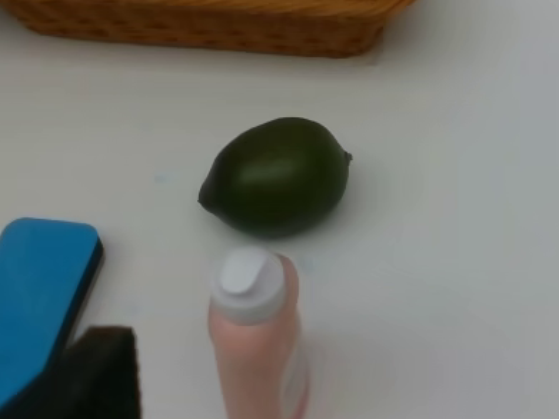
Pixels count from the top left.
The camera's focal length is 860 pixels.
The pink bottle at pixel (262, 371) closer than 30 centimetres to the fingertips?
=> Yes.
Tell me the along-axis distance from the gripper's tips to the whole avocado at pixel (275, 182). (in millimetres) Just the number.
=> 283
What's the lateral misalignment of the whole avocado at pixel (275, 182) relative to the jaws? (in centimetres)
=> left: 3.3
